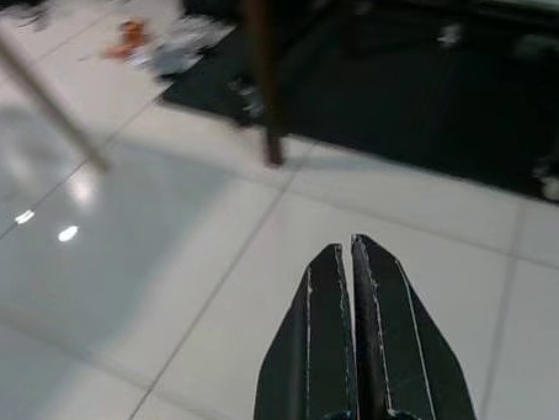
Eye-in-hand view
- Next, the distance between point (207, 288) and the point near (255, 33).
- About 51.1 cm.
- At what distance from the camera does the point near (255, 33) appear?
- About 96.2 cm.
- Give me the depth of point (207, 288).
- About 102.0 cm.
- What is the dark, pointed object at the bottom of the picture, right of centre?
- The gripper's closed fingers
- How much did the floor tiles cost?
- The photo can't tell us that.
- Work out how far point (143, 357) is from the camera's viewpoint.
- About 93.3 cm.
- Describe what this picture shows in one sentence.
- A dark gripper points out over a shiny white tiled floor, with blurry furniture legs, a black area like a mat, and some clear and orange items in the background.
